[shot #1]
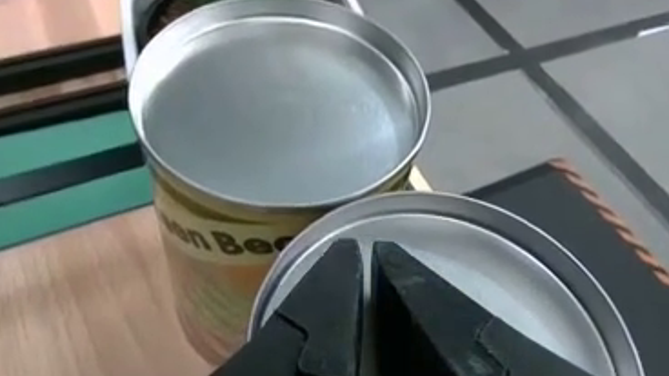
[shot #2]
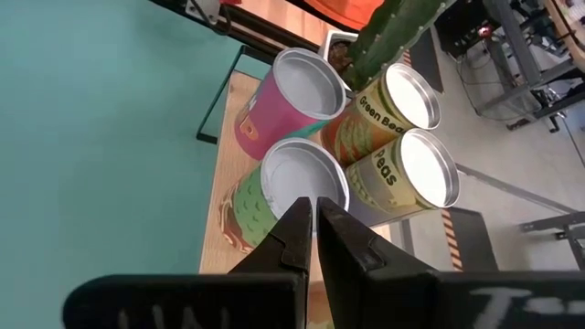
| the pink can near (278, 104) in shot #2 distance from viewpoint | 0.214 metres. |
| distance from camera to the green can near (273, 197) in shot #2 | 0.173 metres. |
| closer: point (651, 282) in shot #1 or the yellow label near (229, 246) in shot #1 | The yellow label near (229, 246) in shot #1. |
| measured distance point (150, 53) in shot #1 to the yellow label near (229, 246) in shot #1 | 0.048 metres. |
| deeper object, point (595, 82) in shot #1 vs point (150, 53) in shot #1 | Point (595, 82) in shot #1. |
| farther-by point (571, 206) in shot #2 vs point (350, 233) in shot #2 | 3.031 metres. |
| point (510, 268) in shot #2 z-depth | 2.124 metres. |
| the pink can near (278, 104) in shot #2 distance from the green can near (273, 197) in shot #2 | 0.074 metres. |
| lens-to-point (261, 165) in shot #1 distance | 0.126 metres. |
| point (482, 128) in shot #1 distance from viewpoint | 1.682 metres. |
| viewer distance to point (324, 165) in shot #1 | 0.127 metres. |
